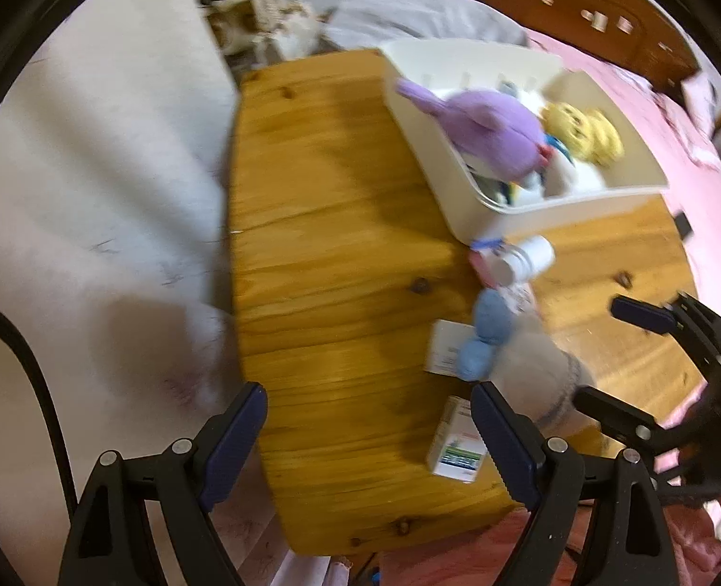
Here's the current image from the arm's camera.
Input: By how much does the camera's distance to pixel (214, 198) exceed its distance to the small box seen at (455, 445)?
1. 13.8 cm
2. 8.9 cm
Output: 1
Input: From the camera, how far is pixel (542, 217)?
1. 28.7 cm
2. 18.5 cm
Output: 2
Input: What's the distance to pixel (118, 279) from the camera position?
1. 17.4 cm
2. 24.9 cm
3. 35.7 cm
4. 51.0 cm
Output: 1
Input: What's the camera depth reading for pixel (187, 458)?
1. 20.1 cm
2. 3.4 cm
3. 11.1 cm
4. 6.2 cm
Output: 4
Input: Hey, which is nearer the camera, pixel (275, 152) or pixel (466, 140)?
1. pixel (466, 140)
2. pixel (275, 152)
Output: 1
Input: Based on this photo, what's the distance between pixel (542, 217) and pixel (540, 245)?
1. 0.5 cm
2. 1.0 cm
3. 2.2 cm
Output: 3
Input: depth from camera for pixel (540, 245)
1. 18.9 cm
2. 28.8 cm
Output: 1
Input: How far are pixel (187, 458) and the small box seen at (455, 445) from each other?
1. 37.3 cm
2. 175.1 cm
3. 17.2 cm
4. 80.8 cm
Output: 3
